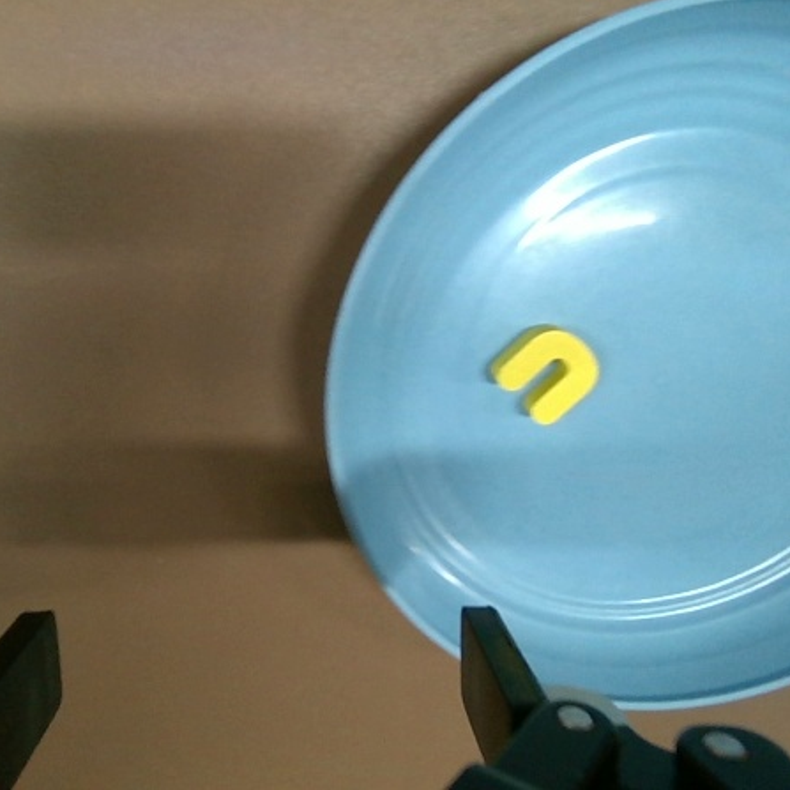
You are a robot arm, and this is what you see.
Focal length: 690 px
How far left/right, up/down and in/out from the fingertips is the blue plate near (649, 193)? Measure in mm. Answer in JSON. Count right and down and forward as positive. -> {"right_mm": 102, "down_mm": -104, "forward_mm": 27}
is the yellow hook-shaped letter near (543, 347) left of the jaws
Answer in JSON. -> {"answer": false}
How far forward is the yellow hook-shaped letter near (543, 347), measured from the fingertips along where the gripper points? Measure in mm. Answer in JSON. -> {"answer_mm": 28}
